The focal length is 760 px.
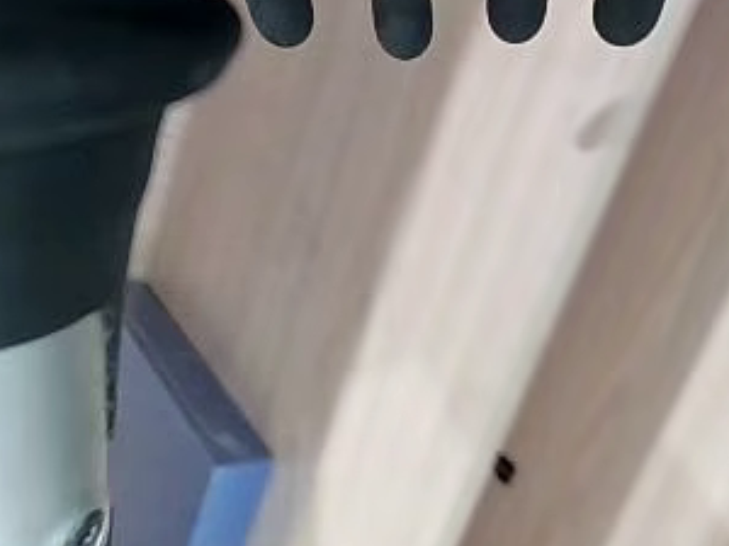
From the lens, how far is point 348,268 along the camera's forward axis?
399mm

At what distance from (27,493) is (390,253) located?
297 mm

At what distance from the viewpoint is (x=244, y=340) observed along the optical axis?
475 millimetres

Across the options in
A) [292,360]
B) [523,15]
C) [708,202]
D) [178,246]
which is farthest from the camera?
[708,202]

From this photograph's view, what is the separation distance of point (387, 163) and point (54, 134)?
323mm

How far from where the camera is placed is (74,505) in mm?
87

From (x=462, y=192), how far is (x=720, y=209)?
0.42 meters

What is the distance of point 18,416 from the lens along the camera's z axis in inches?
2.85

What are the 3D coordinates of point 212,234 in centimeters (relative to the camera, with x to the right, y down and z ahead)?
(-10.1, -2.7, 51.0)

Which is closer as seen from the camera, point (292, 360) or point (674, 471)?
point (292, 360)

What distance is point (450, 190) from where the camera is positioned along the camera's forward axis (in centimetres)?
33.5

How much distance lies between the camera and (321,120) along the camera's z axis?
418 mm

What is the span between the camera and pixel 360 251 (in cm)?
39.1

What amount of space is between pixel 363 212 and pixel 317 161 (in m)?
0.05

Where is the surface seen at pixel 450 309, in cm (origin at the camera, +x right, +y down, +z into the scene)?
(3.7, 1.5, 33.4)

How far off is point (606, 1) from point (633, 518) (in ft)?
2.14

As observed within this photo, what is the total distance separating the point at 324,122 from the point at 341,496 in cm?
19.7

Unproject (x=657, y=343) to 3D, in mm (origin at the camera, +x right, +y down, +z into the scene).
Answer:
(264, 62, 703)

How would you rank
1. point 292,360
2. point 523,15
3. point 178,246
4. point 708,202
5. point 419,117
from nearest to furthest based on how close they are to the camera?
point 523,15 → point 419,117 → point 292,360 → point 178,246 → point 708,202

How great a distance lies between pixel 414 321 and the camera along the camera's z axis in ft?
1.16

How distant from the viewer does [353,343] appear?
0.39 meters

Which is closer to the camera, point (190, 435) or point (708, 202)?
point (190, 435)

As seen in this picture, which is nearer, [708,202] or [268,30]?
[268,30]
